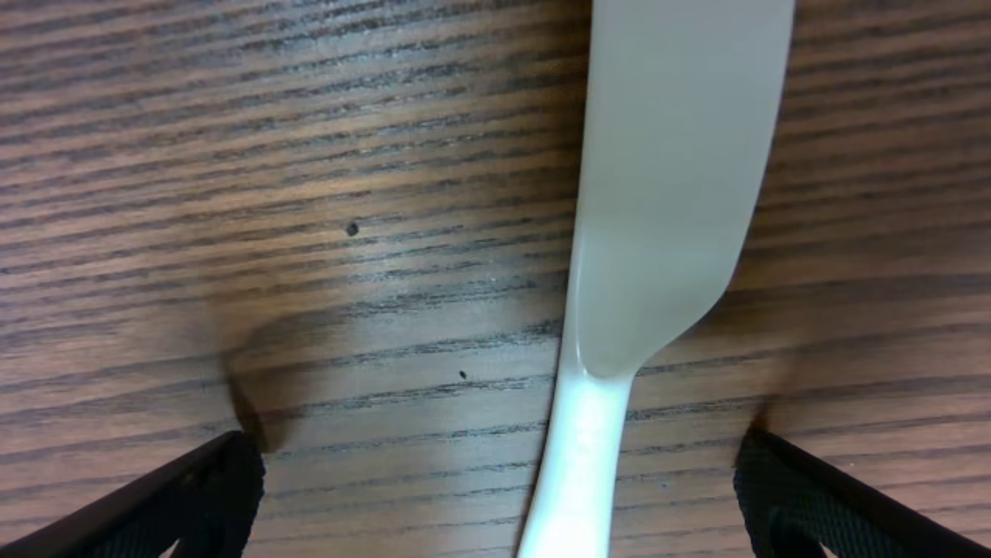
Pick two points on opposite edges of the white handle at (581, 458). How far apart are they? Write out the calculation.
Actual size ≈ 1.4 cm
Edges: (546, 451), (616, 466)
Size in the image = √((616 − 546)² + (466 − 451)²) = 72 px
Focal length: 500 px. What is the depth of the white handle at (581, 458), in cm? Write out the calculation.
Distance from the camera = focal length × actual size / size in the image = 500 × 1.4 / 72 = 9.7 cm
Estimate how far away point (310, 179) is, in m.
0.067
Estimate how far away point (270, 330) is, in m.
0.082
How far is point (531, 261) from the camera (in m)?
0.073
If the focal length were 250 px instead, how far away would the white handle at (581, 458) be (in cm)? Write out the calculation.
Distance from the camera = focal length × actual size / size in the image = 250 × 1.4 / 72 = 4.9 cm
